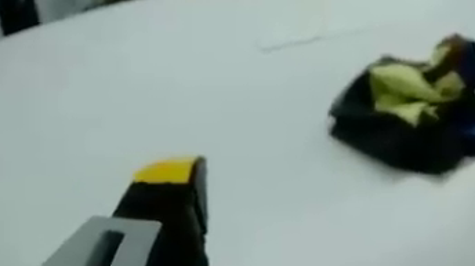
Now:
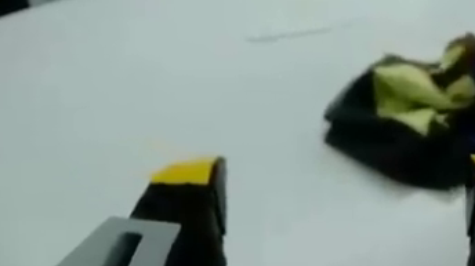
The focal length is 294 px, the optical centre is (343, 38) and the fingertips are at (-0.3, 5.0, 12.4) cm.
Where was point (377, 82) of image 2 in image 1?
[374, 80]
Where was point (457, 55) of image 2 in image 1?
[444, 54]
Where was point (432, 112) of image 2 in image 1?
[424, 105]
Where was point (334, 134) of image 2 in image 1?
[339, 128]
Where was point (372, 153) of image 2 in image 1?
[373, 144]
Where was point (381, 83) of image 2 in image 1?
[377, 81]
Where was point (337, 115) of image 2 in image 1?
[340, 111]
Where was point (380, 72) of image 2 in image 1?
[376, 72]
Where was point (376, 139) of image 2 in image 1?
[374, 132]
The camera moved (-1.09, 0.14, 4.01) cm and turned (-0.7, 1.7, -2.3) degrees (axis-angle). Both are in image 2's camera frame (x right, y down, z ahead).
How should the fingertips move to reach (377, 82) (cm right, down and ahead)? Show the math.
Same point in image 1: (374, 80)
Lens distortion: too large to triangulate
Depth by eye ~ 28.6 cm
Right of the camera = (x - centre x) * depth / focal length = (377 - 343) * 28.6 / 294 = 3.3 cm
Down from the camera = (y - centre y) * depth / focal length = (82 - 38) * 28.6 / 294 = 4.3 cm
From the fingertips = (right, down, depth) - fingertips = (3.3, 4.3, 28.6) - (-0.3, 5.0, 12.4) = (3.6, -0.7, 16.2) cm
Would the fingertips close on that exact spot? no
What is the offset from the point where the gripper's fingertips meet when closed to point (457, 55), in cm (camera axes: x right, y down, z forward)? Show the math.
Same point in image 1: (444, 54)
Lens distortion: small
Without the rotation = (444, 54) rotated by (0.7, -1.7, 2.3) degrees = (434, 54)
Disparity in x = 434 - 457 = -23 px
Pixels from centre = 434 - 343 = 91 px
Depth = (focal length * move right - pixels from centre * move ahead) / disparity = (294 * (-1.09) - 91 * 4.01) / (-23) = (-320.46 - 364.91) / (-23) = -685.37 / (-23) = 29.8 cm
Right of the camera ~ 12.3 cm
Down from the camera ~ 1.9 cm
From the fingertips = (right, down, depth) - fingertips = (12.3, 1.9, 29.8) - (-0.3, 5.0, 12.4) = (12.6, -3.1, 17.4) cm
Would the fingertips close on that exact spot? no
